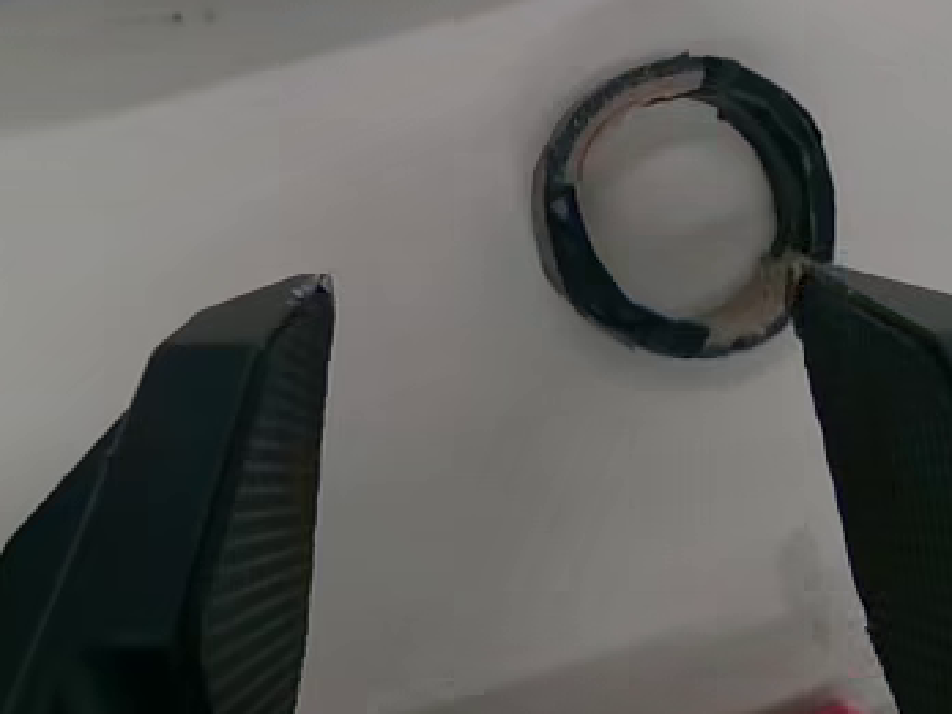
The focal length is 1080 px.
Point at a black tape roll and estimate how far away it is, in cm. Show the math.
Position in the image: (756, 108)
Edge pixels: (605, 326), (767, 83)
Size in pixels = sqrt((767 - 605)^2 + (326 - 83)^2) = 292 px
Real size ≈ 4.0 cm
Depth = focal length * real size / size in pixels = 1080 * 4.0 / 292 = 14.8 cm
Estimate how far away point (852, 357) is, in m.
0.090
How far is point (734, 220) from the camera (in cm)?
15.1
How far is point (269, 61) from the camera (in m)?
0.143
